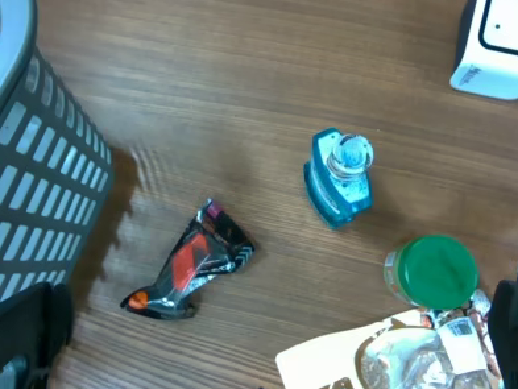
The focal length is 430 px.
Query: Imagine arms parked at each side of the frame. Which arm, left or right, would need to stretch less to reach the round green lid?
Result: right
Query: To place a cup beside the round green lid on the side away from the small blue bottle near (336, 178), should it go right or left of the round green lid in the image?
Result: right
